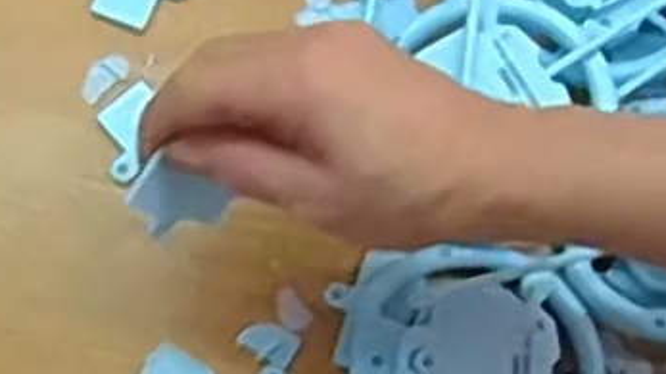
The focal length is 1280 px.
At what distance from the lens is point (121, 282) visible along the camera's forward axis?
53.0cm

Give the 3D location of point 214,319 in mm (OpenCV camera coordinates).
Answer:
(-49, 54, 522)

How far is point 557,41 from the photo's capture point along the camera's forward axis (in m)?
0.535

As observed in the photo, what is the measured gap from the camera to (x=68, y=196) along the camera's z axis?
0.542 m

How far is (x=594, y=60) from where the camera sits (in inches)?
20.77

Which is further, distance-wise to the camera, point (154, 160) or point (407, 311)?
point (407, 311)

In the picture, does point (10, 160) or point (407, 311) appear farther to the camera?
point (10, 160)

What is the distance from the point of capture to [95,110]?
545mm

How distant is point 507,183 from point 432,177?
0.89 inches

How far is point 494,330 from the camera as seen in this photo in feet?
1.633

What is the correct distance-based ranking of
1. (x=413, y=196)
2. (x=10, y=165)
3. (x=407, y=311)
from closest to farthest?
(x=413, y=196) → (x=407, y=311) → (x=10, y=165)

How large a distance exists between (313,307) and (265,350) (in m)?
0.027

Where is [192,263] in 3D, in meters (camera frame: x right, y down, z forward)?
(-0.059, 0.032, 0.533)

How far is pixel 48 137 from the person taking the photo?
55.1 cm

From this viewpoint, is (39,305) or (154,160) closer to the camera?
(154,160)

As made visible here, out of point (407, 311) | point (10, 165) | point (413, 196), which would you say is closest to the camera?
point (413, 196)

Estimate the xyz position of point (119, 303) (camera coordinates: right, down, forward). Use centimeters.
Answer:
(-8.8, 4.8, 52.6)

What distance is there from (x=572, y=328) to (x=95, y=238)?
0.201m

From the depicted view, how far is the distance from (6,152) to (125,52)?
0.067 meters

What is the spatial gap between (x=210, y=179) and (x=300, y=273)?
11.0 centimetres

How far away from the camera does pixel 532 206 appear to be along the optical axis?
0.390m

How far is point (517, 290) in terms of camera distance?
514mm
